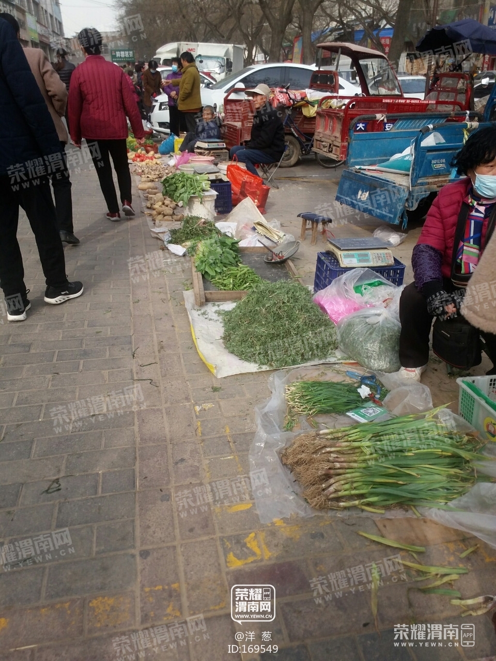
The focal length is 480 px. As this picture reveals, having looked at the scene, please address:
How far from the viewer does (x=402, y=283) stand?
4.23 m

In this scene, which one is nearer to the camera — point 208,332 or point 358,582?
point 358,582

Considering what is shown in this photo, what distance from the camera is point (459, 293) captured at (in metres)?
2.92

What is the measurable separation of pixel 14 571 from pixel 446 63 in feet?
34.9

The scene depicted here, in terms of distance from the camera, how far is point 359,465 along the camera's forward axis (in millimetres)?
2322

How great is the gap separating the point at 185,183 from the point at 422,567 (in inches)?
225

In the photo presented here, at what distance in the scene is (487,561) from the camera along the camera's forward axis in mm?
2078

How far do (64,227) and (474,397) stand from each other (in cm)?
479

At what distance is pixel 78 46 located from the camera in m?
5.88

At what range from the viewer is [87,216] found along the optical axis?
281 inches

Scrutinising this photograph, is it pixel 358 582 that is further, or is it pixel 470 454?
pixel 470 454

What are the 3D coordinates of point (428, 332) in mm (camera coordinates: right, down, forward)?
(1203, 12, 3176)

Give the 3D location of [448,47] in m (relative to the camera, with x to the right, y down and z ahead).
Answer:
(3.68, -5.20, 8.75)

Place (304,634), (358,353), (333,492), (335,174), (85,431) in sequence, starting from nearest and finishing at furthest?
(304,634) → (333,492) → (85,431) → (358,353) → (335,174)

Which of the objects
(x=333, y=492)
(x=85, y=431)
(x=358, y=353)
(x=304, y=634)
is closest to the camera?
(x=304, y=634)

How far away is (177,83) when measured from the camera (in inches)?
478

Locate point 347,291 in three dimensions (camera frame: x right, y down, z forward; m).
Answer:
(0.81, -0.31, 3.85)

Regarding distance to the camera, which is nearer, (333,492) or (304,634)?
(304,634)

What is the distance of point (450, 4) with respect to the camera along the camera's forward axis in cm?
2530

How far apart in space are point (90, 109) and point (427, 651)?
6157 mm

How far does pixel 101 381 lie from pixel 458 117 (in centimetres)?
684

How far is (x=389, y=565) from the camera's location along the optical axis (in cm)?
204

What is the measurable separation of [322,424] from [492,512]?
3.28ft
